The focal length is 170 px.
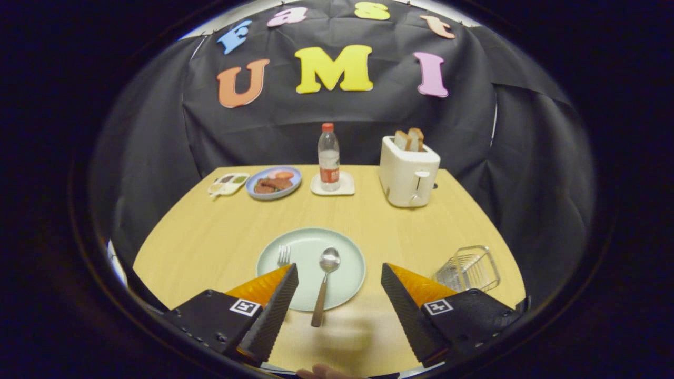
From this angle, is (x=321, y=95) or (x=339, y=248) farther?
(x=321, y=95)

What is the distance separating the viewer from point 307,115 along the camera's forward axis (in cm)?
71.3

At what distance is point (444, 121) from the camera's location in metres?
0.680

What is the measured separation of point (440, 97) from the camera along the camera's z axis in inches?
23.96

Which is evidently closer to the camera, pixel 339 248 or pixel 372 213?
pixel 339 248

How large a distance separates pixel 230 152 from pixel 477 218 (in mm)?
1194

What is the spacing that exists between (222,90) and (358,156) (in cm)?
89.8

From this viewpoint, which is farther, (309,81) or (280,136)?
(280,136)

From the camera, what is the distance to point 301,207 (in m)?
0.485

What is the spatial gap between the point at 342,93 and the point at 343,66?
17.4 centimetres

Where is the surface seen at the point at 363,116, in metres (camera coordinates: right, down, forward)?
(0.098, -0.405, 0.712)

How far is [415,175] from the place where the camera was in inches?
15.53

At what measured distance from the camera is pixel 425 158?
37.5cm

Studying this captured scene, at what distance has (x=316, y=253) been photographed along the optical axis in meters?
0.333

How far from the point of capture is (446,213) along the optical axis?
1.423ft

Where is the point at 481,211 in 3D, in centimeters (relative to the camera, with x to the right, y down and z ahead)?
(46.8, 7.5, 42.3)

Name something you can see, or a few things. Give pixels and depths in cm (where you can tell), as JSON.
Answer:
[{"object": "white toaster", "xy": [408, 173], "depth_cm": 39.8}, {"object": "spoon", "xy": [325, 284], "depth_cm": 25.7}, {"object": "pale green plate", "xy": [345, 263], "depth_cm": 30.8}, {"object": "wire cutlery holder", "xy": [468, 268]}, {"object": "water bottle", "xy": [328, 157]}, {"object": "fork", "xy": [284, 255], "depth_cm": 32.1}]

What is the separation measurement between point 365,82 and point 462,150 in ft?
2.147
